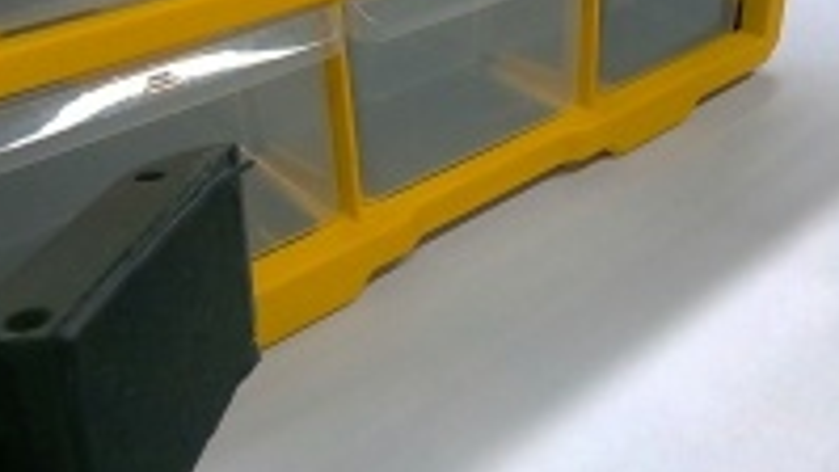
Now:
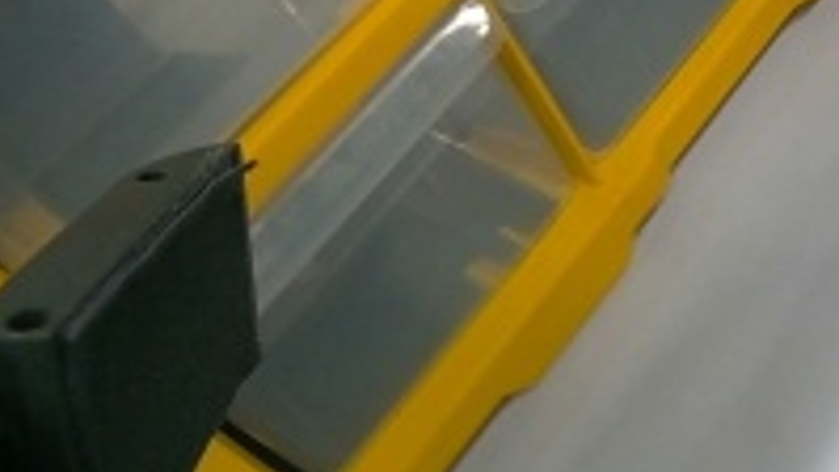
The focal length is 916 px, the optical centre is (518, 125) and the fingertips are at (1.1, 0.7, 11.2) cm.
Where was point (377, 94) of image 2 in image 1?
[213, 43]
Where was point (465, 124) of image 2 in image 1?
[262, 138]
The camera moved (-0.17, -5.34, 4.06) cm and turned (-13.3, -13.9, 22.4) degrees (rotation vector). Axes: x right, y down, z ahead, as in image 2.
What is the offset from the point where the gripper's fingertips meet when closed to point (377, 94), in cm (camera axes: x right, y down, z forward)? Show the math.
In image 1: (213, 43)
Lens distortion: small
Corrected for the turn = (213, 43) rotated by (13.3, 13.9, -22.4) degrees = (386, -84)
Shift in y = -84 - 94 = -178 px
Pixels from centre = -84 - 125 = -209 px
Depth = (focal length * move down - pixels from centre * move ahead) / shift = (916 * (-5.34) - (-209) * 4.06) / (-178) = (-4891.44 - (-848.54)) / (-178) = -4042.9 / (-178) = 22.7 cm
Right of the camera = (x - centre x) * depth / focal length = (377 - 518) * 22.7 / 916 = -3.5 cm
Down from the camera = (y - centre y) * depth / focal length = (94 - 125) * 22.7 / 916 = -0.8 cm
From the fingertips = (right, down, depth) - fingertips = (-3.5, -0.8, 22.7) - (1.1, 0.7, 11.2) = (-4.6, -1.5, 11.5) cm
Would the fingertips close on that exact spot? no
